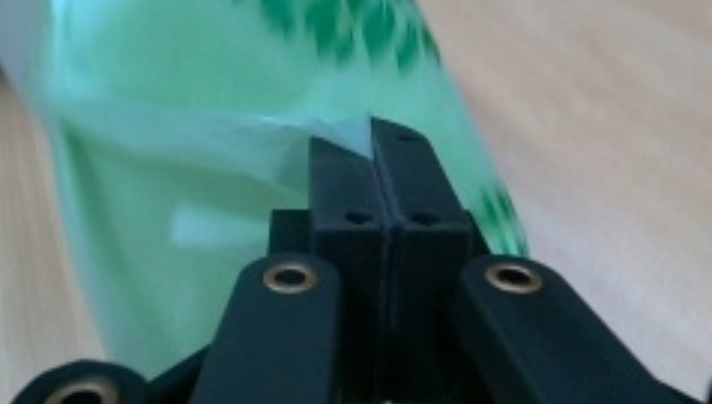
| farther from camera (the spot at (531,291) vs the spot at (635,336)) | the spot at (635,336) |
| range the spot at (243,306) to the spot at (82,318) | 8 in |
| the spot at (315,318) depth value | 3 in |
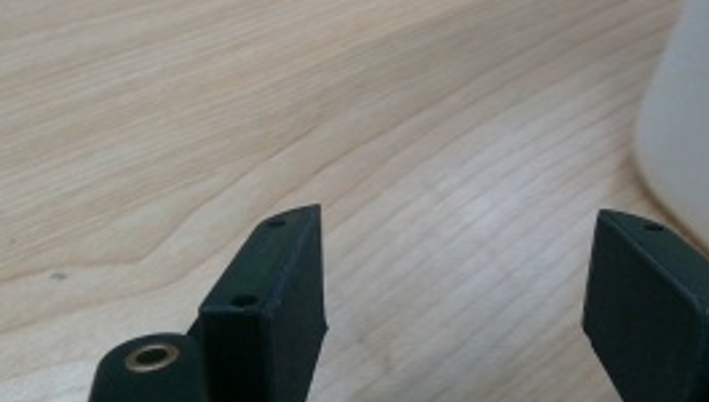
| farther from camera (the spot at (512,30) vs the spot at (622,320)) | the spot at (512,30) |
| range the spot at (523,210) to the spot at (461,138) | 1 in |
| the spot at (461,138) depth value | 7 in |
